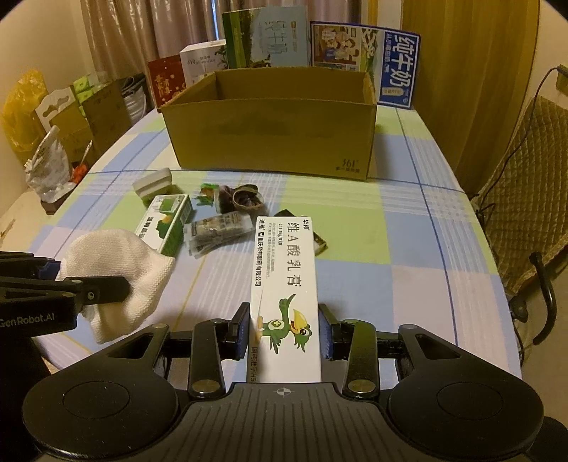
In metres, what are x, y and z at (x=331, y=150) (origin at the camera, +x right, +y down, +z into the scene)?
(0.069, -0.143, 0.377)

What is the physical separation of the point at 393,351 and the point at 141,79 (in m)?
1.895

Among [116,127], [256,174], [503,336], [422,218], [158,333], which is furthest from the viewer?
[116,127]

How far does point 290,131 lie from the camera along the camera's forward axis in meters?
0.364

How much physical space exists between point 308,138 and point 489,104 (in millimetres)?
767

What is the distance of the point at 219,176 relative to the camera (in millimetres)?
440

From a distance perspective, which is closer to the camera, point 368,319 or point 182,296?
point 368,319

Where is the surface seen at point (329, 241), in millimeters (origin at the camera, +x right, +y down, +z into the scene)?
(56, -5, 331)

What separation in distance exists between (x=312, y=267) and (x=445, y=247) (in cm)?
26.1

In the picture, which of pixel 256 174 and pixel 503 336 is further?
pixel 256 174

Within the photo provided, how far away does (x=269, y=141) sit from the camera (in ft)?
1.261

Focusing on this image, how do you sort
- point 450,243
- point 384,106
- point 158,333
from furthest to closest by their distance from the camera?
point 384,106 > point 450,243 > point 158,333

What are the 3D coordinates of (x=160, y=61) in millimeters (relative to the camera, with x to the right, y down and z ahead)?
(-354, -522, 558)

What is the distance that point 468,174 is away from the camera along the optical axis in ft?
2.738

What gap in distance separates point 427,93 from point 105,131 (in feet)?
4.773

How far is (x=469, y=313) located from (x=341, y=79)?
0.477 m

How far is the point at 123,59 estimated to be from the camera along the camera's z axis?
128.8 cm

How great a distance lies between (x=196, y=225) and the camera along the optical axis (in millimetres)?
327

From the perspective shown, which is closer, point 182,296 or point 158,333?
point 158,333

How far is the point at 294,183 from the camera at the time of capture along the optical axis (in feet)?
1.350

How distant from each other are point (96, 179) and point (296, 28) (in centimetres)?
58.7

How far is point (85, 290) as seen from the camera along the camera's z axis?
129mm

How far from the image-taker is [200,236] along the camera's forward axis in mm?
314
